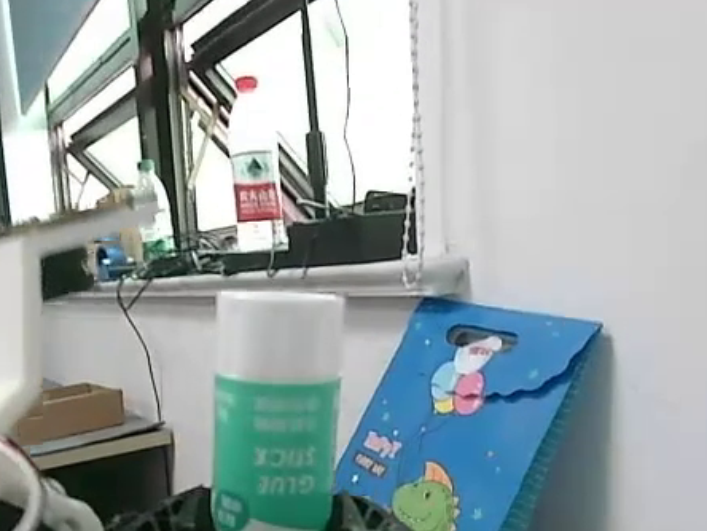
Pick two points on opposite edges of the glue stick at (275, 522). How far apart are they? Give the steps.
Real size: about 1.9 cm
Edge pixels: (214, 520), (327, 524)
Size in the image = sqrt((327 - 214)^2 + (524 - 520)^2) = 113 px
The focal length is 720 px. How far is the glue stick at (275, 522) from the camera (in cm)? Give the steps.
Distance = focal length * real size / size in the image = 720 * 1.9 / 113 = 12.1 cm
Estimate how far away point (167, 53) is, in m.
1.43
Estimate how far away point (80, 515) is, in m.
0.14
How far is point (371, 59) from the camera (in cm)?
87.7
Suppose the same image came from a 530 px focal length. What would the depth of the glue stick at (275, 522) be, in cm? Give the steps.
Distance = focal length * real size / size in the image = 530 * 1.9 / 113 = 8.9 cm
